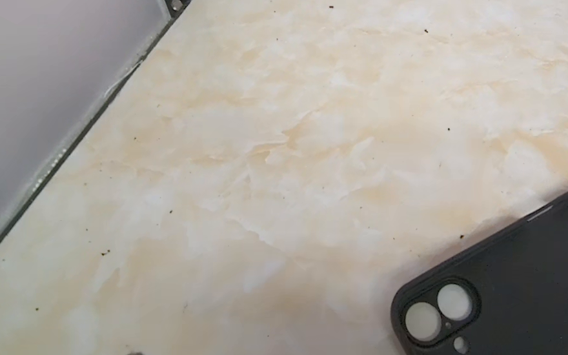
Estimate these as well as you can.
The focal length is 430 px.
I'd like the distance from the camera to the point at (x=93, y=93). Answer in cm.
The depth is 41.7cm.
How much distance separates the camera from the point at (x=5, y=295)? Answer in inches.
The point at (x=5, y=295) sits about 10.1in away.
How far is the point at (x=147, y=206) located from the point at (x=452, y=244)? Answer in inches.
They're about 6.9in apart.
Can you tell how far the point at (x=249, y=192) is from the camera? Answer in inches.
10.5in or so.
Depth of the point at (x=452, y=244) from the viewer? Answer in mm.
Somewhere near 216mm.
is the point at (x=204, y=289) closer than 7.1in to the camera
nope
